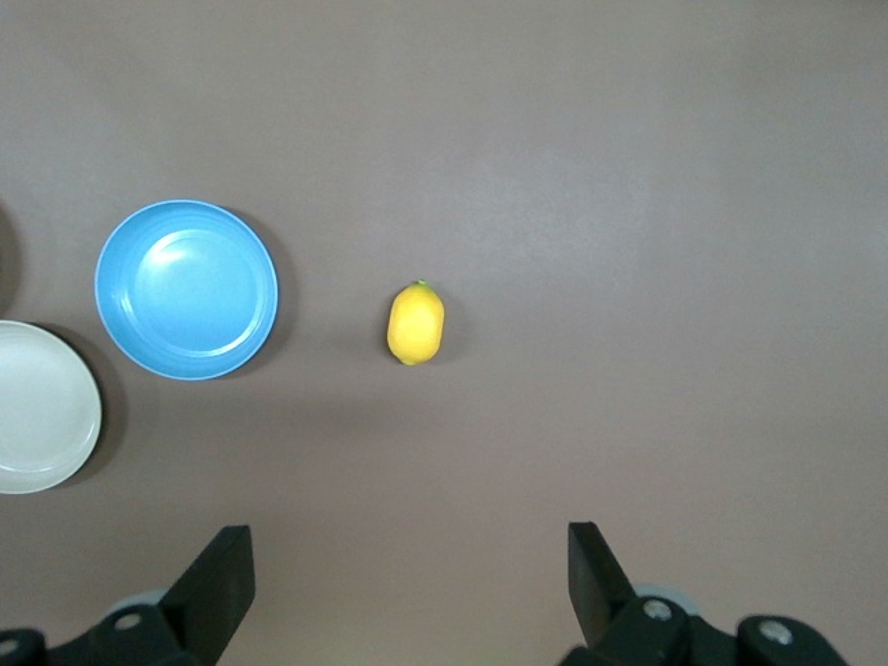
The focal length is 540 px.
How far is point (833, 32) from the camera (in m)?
0.59
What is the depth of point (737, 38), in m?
0.59
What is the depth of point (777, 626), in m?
0.10
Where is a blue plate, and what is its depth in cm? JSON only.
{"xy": [188, 290], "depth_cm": 60.2}
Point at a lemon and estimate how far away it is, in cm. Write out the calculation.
Location: (414, 323)
Endpoints: (407, 365), (424, 282)
Size in the image = sqrt((424 - 407)**2 + (365 - 282)**2) = 85 px
Actual size ~ 9.1 cm
Depth = focal length * actual size / size in the image = 540 * 9.1 / 85 = 57.8 cm
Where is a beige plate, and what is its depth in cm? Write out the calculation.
Location: (42, 405)
Endpoints: (52, 333), (52, 487)
Size in the image = 487 - 333 = 154 px
Actual size ~ 17.8 cm
Depth = focal length * actual size / size in the image = 540 * 17.8 / 154 = 62.4 cm
